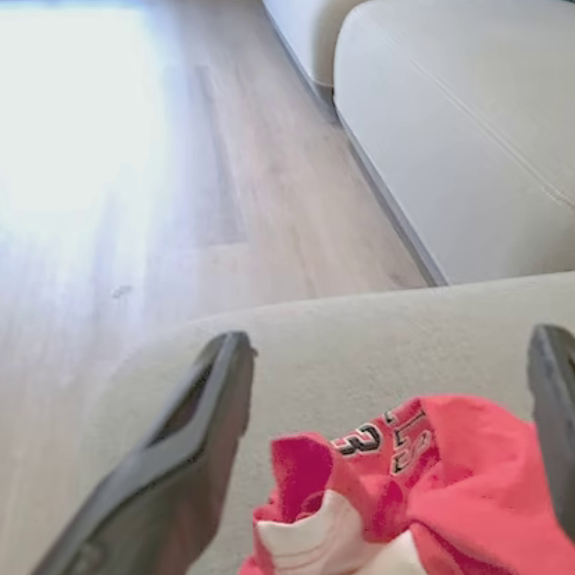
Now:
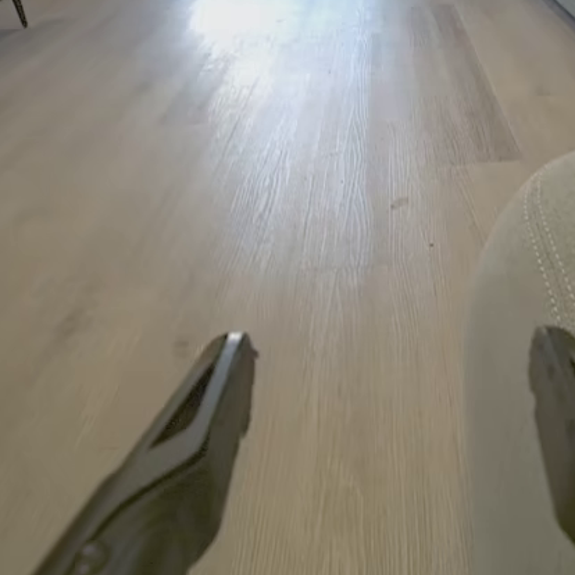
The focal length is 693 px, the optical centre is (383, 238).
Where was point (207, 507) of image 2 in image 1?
on the gripper
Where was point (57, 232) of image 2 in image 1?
out of view
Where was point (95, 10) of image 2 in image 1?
out of view
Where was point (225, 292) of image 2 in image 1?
out of view
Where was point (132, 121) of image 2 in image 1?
out of view
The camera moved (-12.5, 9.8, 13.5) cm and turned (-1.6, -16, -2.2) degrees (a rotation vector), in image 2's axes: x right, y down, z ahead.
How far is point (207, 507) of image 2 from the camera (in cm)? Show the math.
In image 1: it moves with the camera, so can't triangulate
Depth by eye ≈ 9.0 cm
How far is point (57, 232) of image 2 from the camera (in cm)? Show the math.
In image 1: out of view, so can't triangulate
Depth by eye ≈ 109.0 cm
